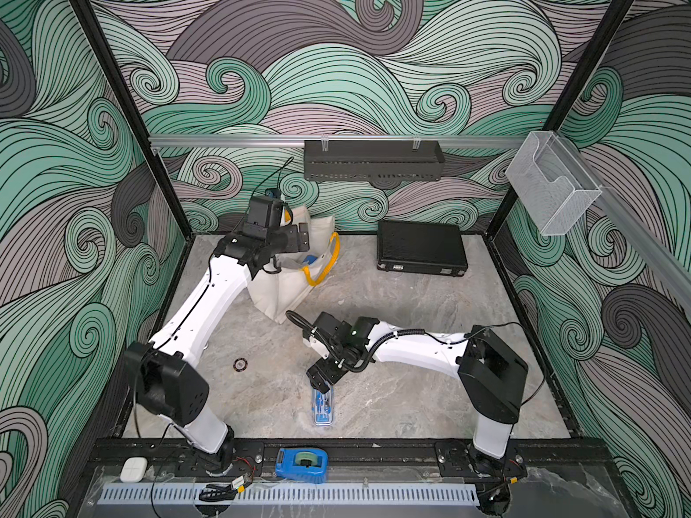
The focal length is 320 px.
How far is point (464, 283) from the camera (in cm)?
108.6
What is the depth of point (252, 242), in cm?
56.3
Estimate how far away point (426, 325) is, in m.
0.99
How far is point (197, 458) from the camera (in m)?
0.69
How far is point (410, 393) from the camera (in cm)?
85.2
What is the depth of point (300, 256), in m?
1.14
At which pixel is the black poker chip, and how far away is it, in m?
(240, 364), 0.900 m
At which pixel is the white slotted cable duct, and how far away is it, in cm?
(108, 495), 70.9 cm
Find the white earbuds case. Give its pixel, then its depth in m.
(134, 469), 0.721 m
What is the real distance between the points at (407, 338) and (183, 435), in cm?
41.9
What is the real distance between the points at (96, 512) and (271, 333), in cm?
53.9
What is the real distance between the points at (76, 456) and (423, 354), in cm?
80.2
